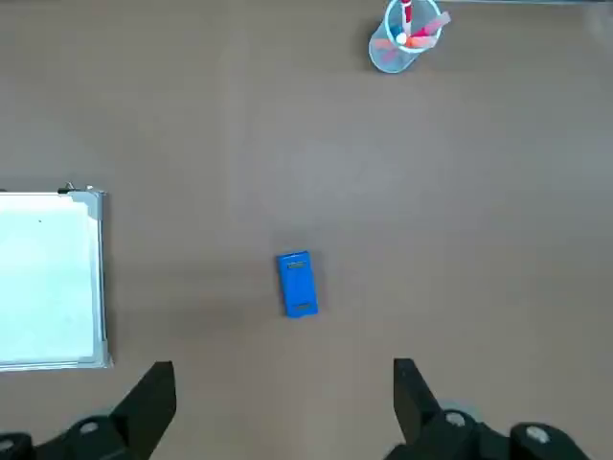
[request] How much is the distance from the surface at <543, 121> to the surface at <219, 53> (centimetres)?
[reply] 59.9 cm
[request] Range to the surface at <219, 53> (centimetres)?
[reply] 62.2 cm
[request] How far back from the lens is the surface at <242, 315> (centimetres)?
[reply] 65.2 cm
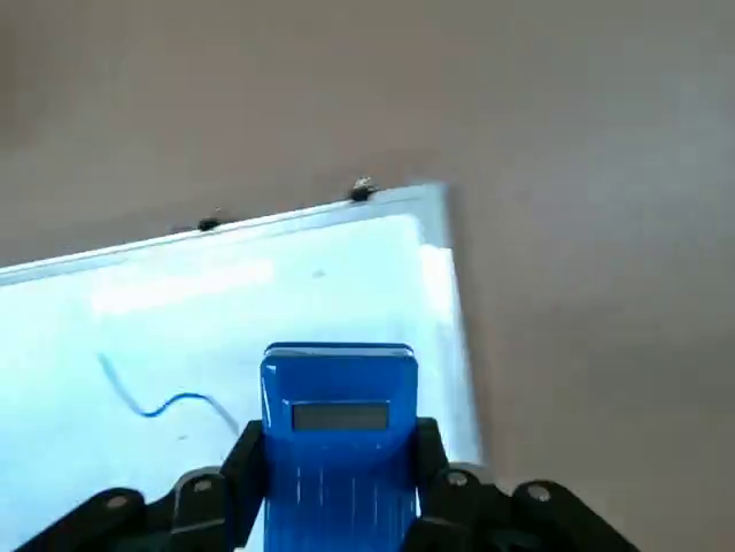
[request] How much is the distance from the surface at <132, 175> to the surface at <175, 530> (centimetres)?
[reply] 33.9 cm
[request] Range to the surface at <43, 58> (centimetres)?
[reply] 37.0 cm
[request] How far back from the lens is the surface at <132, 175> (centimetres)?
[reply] 35.7 cm
